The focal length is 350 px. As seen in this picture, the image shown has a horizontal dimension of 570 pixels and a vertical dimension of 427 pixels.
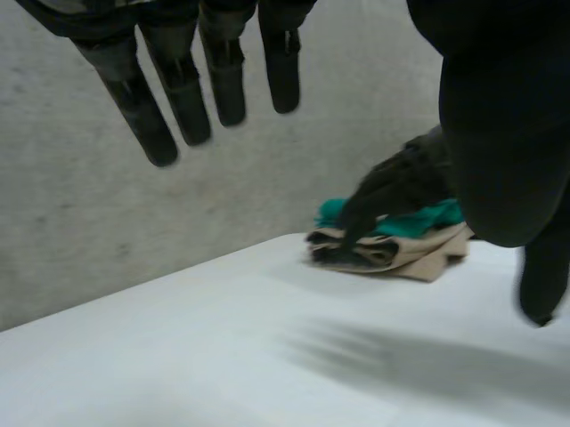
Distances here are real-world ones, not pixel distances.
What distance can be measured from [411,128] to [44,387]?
146.7 centimetres

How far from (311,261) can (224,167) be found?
1.017 feet

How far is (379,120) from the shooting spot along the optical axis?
4.212ft

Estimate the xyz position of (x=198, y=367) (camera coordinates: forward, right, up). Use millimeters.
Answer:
(333, -84, -145)

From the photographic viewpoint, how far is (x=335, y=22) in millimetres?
1077

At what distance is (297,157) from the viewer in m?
0.967

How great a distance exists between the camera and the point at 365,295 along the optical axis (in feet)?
1.478

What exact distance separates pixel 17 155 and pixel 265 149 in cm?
51.2

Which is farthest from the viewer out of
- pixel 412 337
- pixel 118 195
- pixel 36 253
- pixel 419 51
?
pixel 419 51

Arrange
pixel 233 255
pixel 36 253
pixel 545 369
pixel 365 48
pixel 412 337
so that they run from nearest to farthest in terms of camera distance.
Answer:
pixel 545 369
pixel 412 337
pixel 36 253
pixel 233 255
pixel 365 48

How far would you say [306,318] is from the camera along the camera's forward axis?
40.8 centimetres

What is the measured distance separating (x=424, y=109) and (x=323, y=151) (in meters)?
0.780

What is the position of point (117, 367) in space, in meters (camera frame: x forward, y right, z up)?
(0.354, -0.172, -0.155)

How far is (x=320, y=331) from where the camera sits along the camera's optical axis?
0.375 meters

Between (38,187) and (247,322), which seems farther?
(38,187)

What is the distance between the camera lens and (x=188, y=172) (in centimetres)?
73.0

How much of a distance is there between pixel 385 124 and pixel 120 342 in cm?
117.4

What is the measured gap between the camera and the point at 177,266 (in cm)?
71.5

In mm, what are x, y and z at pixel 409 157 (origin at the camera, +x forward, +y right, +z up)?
(267, 94, 46)

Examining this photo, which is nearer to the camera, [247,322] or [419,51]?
[247,322]

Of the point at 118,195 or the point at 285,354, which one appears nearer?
the point at 285,354

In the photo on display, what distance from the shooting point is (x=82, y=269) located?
58.8 cm

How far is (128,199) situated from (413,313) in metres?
0.520
